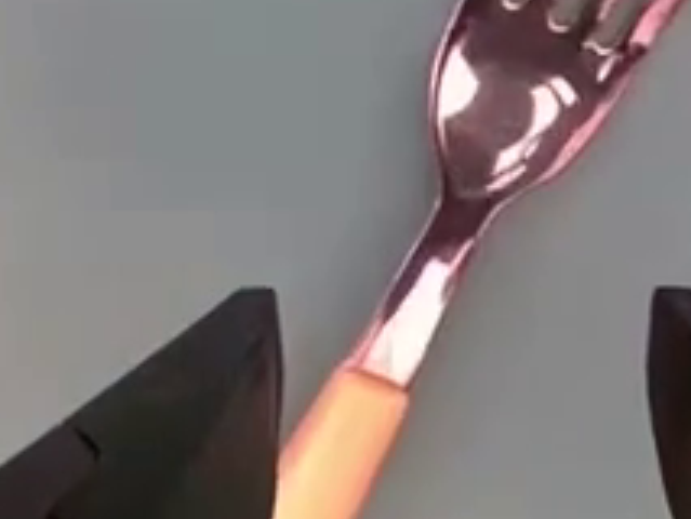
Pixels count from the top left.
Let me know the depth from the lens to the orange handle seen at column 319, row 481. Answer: 14.4 centimetres.
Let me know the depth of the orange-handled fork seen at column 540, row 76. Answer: 13.2 centimetres.
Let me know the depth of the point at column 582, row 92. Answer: 13.3 centimetres.
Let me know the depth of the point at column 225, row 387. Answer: 8.2 centimetres.
